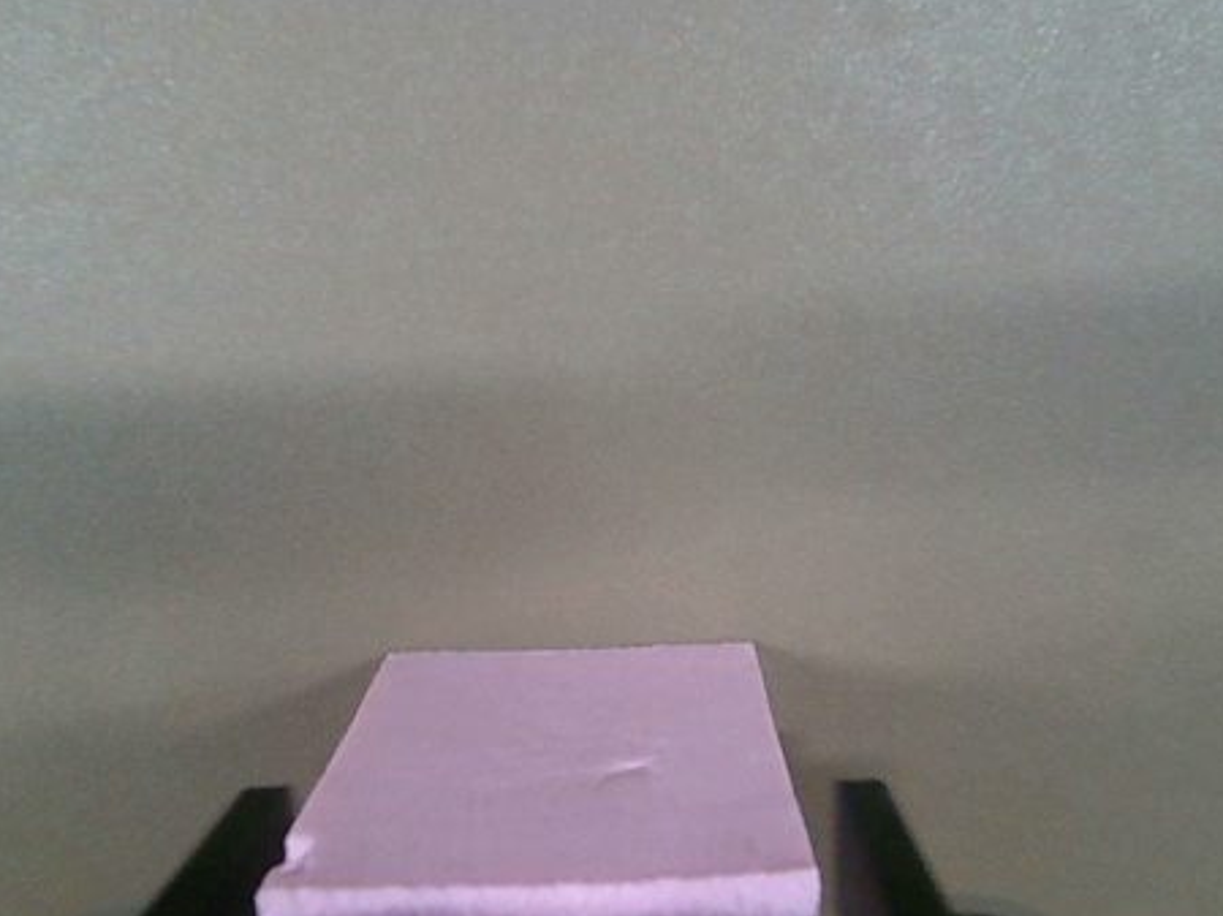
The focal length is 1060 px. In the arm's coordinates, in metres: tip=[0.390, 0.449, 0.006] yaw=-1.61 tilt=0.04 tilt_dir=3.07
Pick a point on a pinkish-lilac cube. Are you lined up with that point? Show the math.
Pinkish-lilac cube: at (534, 792)
Going straight down, the gripper lands at: (567, 808)
Error right in the picture ≈ -0.001 m
Error up in the picture ≈ 0.021 m
Picture right, in the arm's axes = (cos(yaw), sin(yaw)) = (cos(-1.61), sin(-1.61)) = (-0.039, -0.999)
Picture up, in the arm's axes = (-sin(yaw), cos(yaw)) = (0.999, -0.039)
Move = error right · picture right + error up · picture up = -0.001 · (-0.039, -0.999) + 0.021 · (0.999, -0.039) = (0.021, 0.000) m
Goal = tip + move = (0.390, 0.449) + (0.021, 0.000) = (0.411, 0.449) m
Length of the move = √(0.021² + 0.000²) = 0.021 m
Lined up (within 0.02 m)? 0.021 ≥ 0.02, so no
